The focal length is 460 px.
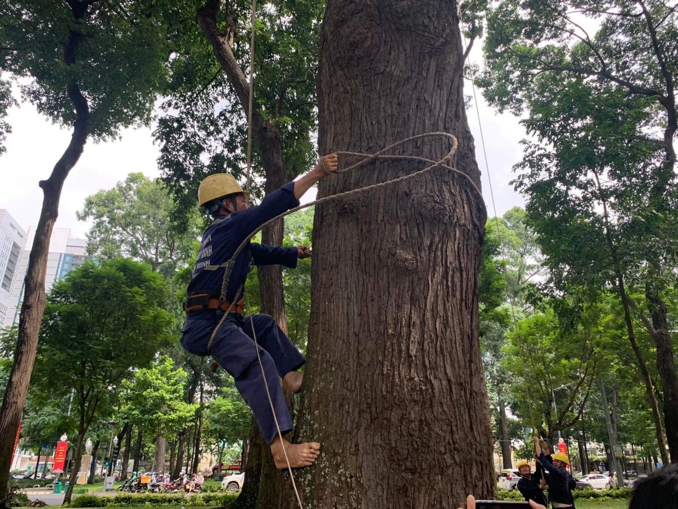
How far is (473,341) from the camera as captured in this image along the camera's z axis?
6.28ft

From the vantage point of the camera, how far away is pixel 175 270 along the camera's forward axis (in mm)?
23469

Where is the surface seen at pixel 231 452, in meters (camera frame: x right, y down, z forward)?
(-12.99, 23.96, 55.34)

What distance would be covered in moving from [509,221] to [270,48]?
86.0 ft

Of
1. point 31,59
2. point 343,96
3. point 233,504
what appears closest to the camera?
point 343,96

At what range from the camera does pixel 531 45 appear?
1220 centimetres

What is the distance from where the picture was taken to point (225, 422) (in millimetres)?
24625

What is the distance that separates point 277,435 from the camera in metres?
1.92

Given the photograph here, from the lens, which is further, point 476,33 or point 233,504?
point 233,504

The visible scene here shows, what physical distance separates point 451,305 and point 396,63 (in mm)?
1245

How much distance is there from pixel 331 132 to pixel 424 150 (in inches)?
20.1

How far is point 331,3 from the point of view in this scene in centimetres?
257

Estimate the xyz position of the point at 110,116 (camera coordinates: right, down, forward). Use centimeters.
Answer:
(-564, -339, 1125)

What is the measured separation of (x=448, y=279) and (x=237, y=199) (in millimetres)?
1466

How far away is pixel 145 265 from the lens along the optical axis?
12.8m

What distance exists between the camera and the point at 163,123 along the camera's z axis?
32.2ft

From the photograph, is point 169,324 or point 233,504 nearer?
point 233,504

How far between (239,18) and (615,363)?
15.2 meters

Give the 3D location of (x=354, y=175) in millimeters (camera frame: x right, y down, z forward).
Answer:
(74, -375, 2168)

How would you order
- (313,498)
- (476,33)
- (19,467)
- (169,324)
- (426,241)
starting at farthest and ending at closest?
(19,467) > (169,324) > (476,33) > (426,241) > (313,498)

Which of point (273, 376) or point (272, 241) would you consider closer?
point (273, 376)

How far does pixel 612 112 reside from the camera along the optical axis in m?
9.66

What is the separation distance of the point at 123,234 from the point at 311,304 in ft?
82.7
